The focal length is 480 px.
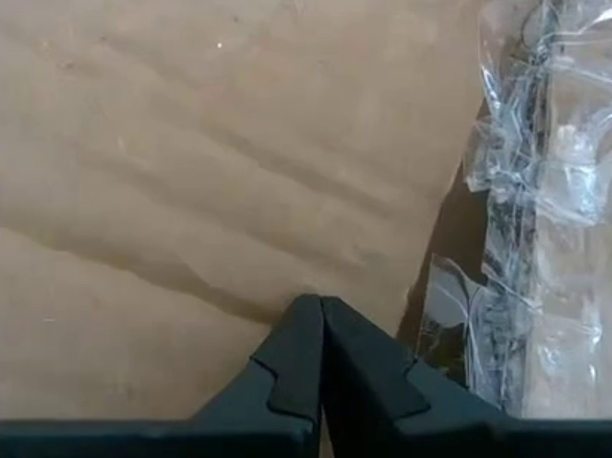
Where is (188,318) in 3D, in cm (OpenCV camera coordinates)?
(-2.6, 2.0, 10.4)

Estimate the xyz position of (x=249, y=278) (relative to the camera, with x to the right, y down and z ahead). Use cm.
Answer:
(-1.3, 1.2, 11.0)

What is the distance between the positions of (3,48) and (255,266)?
0.072 m

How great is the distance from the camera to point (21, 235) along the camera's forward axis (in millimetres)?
95

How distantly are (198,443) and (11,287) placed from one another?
0.257ft

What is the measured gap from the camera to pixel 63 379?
0.092 meters

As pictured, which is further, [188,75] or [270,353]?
[188,75]

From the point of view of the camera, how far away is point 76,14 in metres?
0.106

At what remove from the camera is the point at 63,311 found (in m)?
0.095

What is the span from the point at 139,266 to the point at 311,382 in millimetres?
53

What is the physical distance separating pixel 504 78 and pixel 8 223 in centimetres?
13.4

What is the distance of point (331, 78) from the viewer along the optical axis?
0.412ft

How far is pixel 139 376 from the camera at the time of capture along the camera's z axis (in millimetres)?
98

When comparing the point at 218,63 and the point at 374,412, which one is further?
the point at 218,63

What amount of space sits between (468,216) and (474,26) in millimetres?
58

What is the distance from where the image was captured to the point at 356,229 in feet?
0.400

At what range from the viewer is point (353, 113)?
0.126 metres

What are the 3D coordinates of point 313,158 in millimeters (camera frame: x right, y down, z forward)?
(2, -17, 121)

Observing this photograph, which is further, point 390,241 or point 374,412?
point 390,241

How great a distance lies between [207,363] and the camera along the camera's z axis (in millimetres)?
103

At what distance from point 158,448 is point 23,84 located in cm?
9.5
